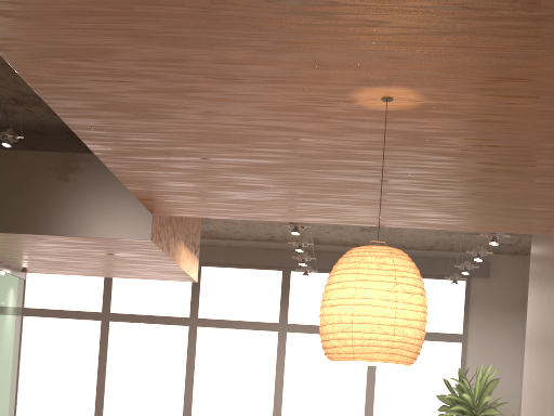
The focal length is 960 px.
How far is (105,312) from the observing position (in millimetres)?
10855

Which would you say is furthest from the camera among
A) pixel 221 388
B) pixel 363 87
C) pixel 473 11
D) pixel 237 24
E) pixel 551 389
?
pixel 221 388

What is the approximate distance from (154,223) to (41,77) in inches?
109

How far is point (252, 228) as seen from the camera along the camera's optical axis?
33.2ft

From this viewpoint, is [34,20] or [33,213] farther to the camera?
[33,213]

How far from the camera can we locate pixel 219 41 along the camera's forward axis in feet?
11.1

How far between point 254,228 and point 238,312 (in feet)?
3.87

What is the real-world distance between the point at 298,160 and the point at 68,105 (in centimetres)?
122

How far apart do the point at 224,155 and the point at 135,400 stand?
6403mm

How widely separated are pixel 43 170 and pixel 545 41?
420 cm

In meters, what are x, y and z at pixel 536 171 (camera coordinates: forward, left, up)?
(4.79, -1.26, 0.17)

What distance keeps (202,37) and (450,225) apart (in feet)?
10.7

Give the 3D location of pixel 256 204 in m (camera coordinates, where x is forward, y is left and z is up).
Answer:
(5.95, 0.12, 0.02)

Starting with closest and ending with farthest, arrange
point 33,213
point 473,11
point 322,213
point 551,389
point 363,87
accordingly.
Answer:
point 473,11, point 363,87, point 551,389, point 322,213, point 33,213

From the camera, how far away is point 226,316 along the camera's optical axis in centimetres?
1077

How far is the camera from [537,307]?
20.8ft

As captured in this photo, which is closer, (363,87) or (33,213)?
(363,87)

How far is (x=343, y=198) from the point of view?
565 centimetres

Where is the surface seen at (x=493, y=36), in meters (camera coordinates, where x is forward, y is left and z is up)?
(3.20, -0.69, 0.53)

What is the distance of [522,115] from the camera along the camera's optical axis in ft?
13.0

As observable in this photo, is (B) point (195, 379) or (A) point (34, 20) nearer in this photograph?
(A) point (34, 20)

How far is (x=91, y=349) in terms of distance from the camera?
10.8m

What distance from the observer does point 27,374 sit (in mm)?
10770
